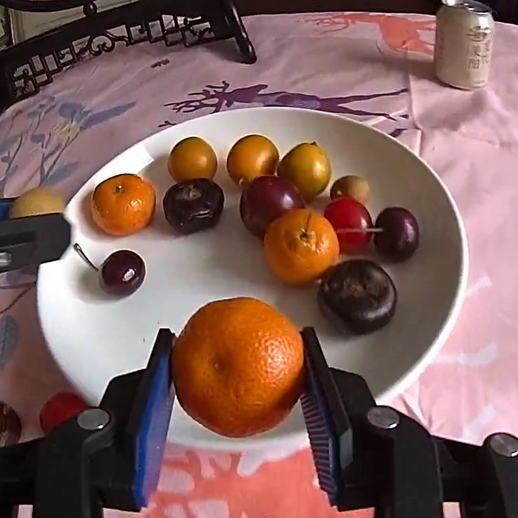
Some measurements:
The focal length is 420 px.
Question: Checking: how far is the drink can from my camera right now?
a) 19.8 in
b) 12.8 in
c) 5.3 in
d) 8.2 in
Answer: b

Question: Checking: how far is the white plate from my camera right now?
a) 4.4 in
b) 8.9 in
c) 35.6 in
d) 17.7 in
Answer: b

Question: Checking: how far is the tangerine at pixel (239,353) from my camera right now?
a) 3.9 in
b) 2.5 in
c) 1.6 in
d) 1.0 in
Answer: a

